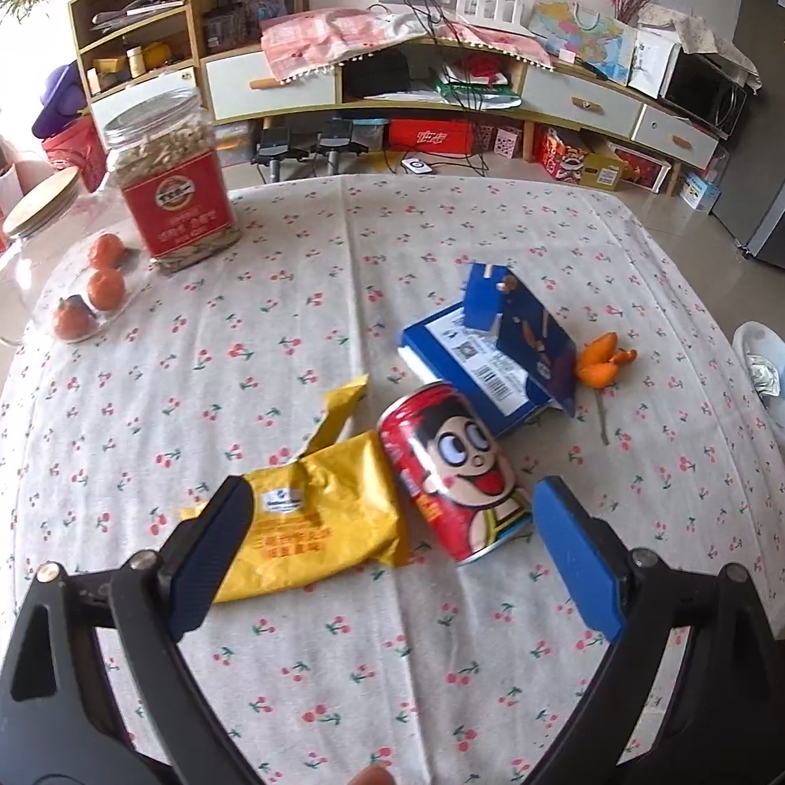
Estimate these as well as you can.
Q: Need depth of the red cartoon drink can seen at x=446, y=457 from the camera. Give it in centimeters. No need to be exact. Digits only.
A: 17
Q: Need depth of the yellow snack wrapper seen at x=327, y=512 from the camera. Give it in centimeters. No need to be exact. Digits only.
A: 19
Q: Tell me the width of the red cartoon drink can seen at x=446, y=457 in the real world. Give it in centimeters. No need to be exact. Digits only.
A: 5
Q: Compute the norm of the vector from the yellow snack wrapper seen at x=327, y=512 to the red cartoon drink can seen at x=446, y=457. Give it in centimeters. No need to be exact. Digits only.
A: 7
